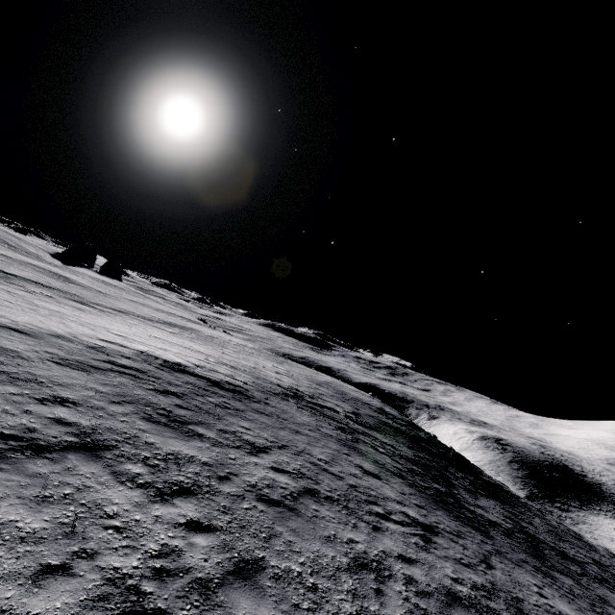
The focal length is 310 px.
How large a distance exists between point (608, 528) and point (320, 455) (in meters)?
81.3

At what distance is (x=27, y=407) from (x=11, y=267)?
30.5m

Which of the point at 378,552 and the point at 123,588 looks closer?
the point at 123,588

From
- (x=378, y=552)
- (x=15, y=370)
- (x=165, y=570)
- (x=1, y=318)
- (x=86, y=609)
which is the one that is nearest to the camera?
(x=86, y=609)

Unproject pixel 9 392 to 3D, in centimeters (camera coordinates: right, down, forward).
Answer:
(-712, 203, 734)

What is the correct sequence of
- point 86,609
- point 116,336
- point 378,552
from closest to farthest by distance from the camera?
point 86,609 < point 378,552 < point 116,336

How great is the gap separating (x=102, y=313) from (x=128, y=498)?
22247mm

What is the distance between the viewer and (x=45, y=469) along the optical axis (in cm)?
550

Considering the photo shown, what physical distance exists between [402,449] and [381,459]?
5.93 metres

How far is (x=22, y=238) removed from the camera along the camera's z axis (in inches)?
2559

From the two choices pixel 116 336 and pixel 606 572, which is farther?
pixel 606 572

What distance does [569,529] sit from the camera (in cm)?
2633

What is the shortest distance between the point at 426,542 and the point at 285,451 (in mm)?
5311

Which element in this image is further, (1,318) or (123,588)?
(1,318)

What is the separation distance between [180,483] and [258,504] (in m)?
1.88

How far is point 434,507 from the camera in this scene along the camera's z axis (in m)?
13.7

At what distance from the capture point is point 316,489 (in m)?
9.48

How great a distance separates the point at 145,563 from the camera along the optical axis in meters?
4.53

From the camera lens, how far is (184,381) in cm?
1397

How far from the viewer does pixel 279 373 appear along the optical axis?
90.7ft

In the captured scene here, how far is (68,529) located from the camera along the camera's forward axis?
453cm

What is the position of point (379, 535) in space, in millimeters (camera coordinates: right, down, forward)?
(2019, 6436, 8672)

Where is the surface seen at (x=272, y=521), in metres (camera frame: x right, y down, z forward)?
(-0.79, 4.79, 6.89)
